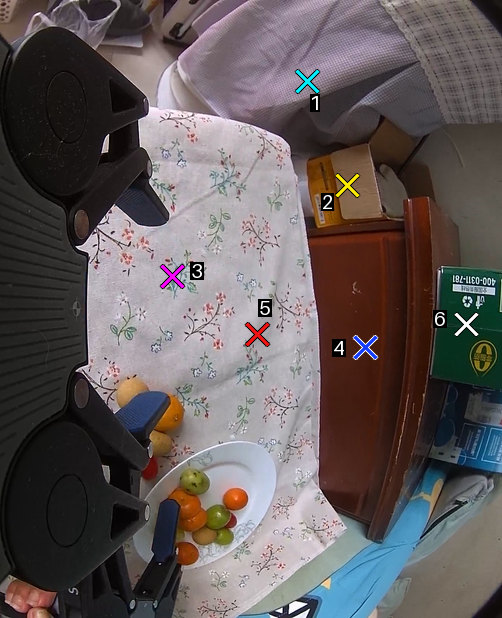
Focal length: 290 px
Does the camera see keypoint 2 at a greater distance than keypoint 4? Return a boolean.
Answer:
true
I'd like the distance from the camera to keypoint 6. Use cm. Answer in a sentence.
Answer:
The depth is 21.3 cm.
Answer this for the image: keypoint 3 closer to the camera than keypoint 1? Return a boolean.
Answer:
true
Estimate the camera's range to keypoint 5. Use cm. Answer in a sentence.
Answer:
It's roughly 31.4 cm from the lens.
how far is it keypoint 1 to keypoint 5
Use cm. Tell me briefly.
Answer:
37.8 cm
